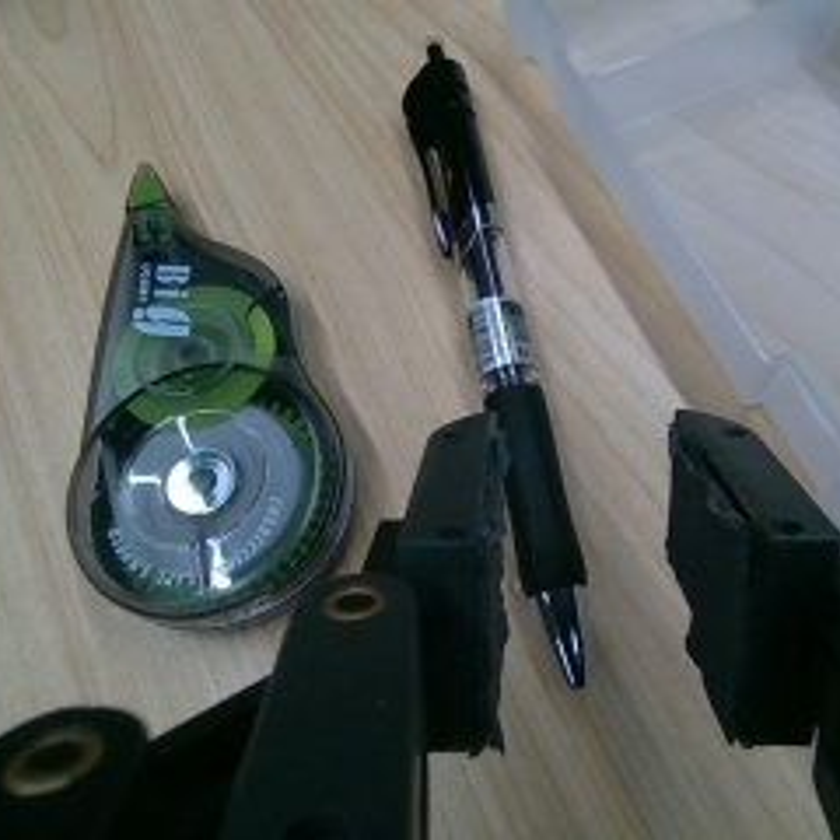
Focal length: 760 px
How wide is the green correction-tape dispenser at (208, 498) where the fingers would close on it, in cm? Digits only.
5
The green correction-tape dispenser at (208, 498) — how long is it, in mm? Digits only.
70
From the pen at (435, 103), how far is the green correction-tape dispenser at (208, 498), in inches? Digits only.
4
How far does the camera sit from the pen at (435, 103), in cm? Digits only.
17
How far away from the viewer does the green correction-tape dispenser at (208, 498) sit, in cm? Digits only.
13
